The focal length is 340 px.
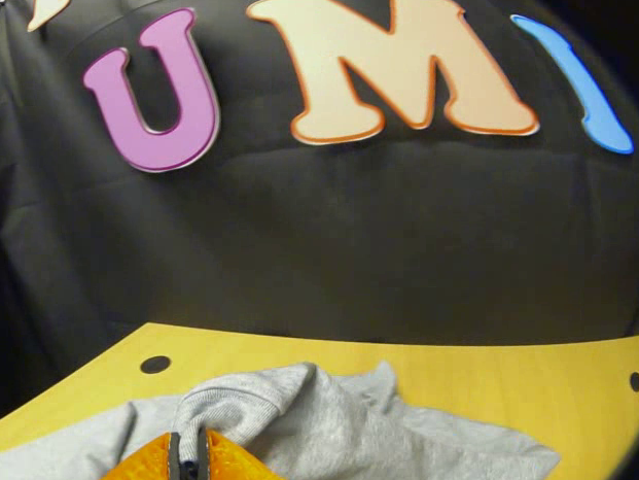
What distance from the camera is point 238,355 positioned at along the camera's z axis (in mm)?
507

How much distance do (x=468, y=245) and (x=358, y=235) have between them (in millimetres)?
173

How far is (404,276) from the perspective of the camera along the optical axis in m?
0.494

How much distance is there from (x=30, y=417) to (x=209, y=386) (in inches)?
17.95

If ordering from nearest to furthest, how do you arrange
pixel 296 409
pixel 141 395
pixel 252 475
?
pixel 252 475 < pixel 296 409 < pixel 141 395

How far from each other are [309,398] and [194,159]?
0.448 metres

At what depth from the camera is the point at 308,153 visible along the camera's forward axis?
470 mm

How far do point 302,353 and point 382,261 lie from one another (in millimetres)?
209

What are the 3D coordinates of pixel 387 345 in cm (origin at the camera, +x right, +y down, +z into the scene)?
(12.3, 18.6, 51.9)

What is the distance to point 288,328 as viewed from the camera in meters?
0.562

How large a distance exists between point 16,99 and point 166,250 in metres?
0.641

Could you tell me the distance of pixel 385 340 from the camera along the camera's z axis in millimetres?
527

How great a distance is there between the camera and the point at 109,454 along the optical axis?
0.225 meters

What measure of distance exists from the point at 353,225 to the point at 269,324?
25.2 cm

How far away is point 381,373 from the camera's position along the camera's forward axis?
0.387 metres

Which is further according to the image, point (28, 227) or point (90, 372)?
point (28, 227)

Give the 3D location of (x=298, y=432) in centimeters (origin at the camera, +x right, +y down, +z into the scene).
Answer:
(-0.3, 12.8, 17.0)

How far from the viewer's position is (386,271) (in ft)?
1.636

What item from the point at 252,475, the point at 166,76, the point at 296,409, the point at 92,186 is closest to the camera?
the point at 252,475

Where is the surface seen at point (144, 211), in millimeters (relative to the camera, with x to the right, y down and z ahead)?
(-315, -67, 549)

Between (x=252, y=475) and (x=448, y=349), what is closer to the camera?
(x=252, y=475)

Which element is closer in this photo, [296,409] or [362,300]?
[296,409]

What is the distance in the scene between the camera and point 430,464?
243 mm
